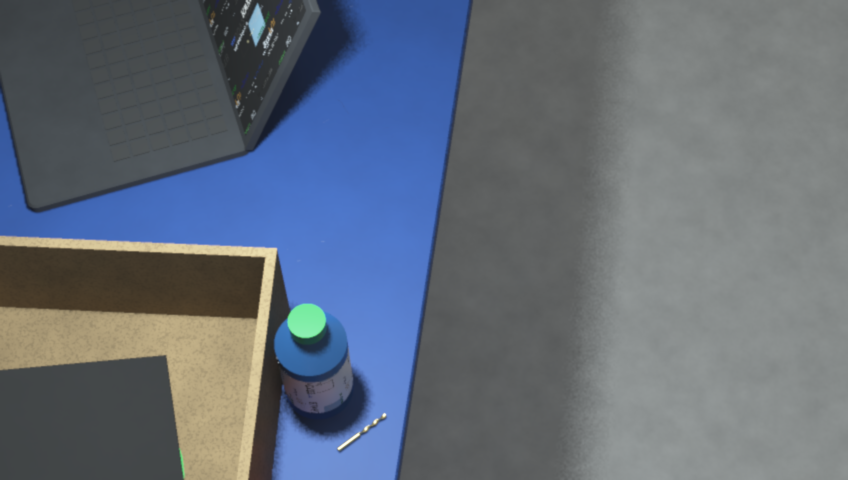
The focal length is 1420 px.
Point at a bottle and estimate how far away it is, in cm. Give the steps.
Location: (314, 362)
Edges: (279, 368), (349, 354)
Size in the image = sqrt((349 - 279)^2 + (368 - 354)^2) = 71 px
Actual size ≈ 5.8 cm
Distance = focal length * actual size / size in the image = 1420 * 5.8 / 71 = 116.0 cm
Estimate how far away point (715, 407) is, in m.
2.159
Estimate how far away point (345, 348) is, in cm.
115.6
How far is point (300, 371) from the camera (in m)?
1.144
